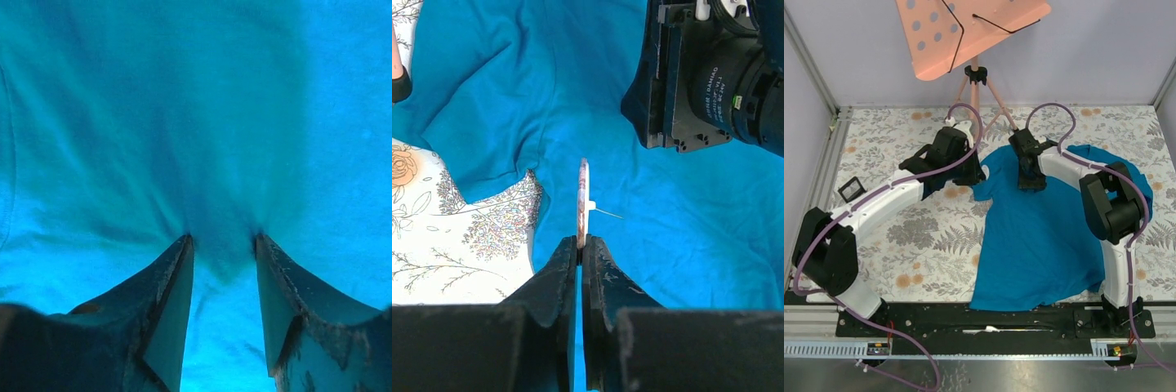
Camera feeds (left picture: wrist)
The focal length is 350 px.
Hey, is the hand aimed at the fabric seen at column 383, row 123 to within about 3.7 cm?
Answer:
no
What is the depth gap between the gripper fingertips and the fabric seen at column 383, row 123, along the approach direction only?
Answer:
0.02 m
